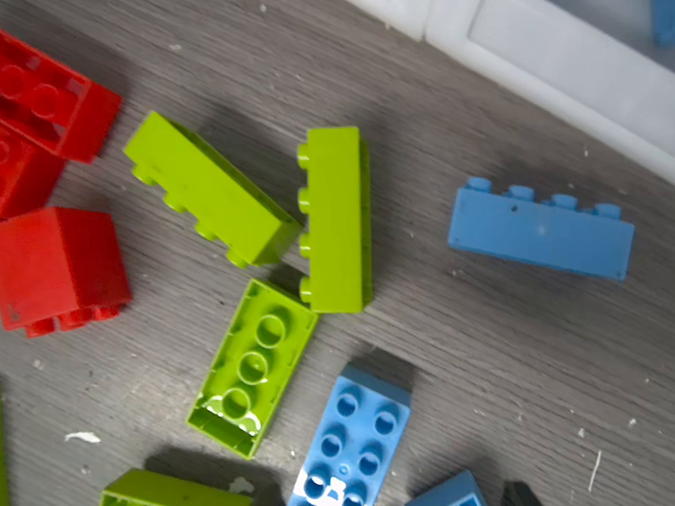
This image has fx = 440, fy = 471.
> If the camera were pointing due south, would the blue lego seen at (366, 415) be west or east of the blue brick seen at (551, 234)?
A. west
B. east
B
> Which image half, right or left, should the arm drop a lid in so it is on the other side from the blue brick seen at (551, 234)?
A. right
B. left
B
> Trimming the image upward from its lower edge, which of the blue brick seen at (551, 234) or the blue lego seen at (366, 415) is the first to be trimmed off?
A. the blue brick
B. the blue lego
B
